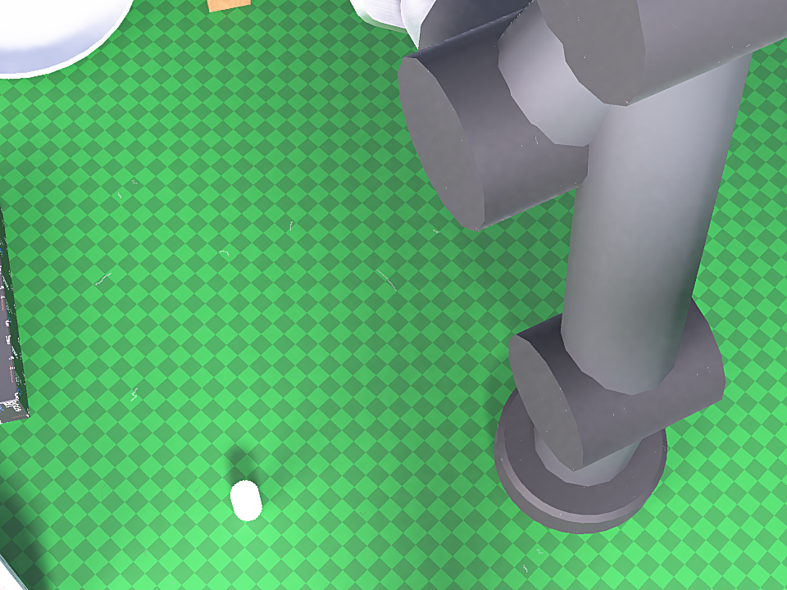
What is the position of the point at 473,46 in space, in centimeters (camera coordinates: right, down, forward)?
(3.5, -10.8, 59.1)

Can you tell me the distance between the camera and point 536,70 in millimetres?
558

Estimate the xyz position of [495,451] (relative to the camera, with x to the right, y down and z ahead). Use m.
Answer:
(0.067, 0.103, 0.902)

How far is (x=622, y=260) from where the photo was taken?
0.633 metres

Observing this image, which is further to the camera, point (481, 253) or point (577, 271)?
point (481, 253)

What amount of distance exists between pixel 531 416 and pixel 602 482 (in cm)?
9.7

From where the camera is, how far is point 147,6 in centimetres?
106.4

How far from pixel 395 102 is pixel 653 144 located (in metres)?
0.491

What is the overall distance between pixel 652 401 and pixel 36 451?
0.416 m

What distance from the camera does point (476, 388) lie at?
936mm

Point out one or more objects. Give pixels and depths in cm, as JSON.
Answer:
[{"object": "cap", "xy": [246, 501], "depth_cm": 86.7}]

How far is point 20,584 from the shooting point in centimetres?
82.4

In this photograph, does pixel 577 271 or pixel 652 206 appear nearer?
pixel 652 206

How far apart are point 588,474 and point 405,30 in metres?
0.307

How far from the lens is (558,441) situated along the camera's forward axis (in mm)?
774

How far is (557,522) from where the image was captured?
875 mm

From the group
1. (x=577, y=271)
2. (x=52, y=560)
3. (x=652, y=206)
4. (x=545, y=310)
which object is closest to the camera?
(x=652, y=206)

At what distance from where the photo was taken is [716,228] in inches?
39.07
